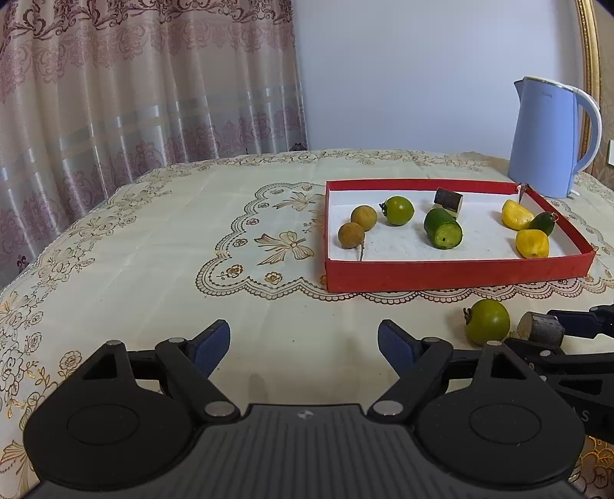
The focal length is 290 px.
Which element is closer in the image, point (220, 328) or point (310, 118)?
point (220, 328)

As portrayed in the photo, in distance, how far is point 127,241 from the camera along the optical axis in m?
0.361

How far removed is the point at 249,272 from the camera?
0.921 ft

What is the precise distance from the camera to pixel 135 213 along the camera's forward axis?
0.451m

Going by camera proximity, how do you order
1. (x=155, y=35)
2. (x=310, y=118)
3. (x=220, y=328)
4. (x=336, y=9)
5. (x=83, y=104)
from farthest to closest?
1. (x=310, y=118)
2. (x=336, y=9)
3. (x=155, y=35)
4. (x=83, y=104)
5. (x=220, y=328)

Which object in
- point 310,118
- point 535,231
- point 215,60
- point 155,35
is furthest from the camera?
point 310,118

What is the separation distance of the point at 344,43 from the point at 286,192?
1.037 metres

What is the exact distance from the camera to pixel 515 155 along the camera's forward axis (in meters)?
0.443

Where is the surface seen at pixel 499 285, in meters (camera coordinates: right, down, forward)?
(0.186, 0.029, 0.227)

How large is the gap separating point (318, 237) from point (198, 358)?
0.238 metres

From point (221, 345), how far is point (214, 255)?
0.205m

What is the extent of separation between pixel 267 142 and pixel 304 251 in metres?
1.078

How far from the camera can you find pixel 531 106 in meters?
0.363

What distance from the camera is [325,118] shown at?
1266mm

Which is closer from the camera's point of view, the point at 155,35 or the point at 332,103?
the point at 155,35

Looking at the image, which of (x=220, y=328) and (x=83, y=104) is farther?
(x=83, y=104)

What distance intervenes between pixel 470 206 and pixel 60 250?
2.178 feet

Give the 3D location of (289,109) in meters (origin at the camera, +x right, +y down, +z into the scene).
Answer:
(-0.074, -0.708, 1.272)

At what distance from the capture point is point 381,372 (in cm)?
17.6

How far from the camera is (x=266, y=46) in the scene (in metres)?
1.016

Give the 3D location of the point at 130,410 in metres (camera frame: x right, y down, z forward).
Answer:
(-0.042, 0.038, 0.053)

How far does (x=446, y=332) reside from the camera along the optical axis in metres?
0.196

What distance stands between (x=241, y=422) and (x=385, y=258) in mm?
243
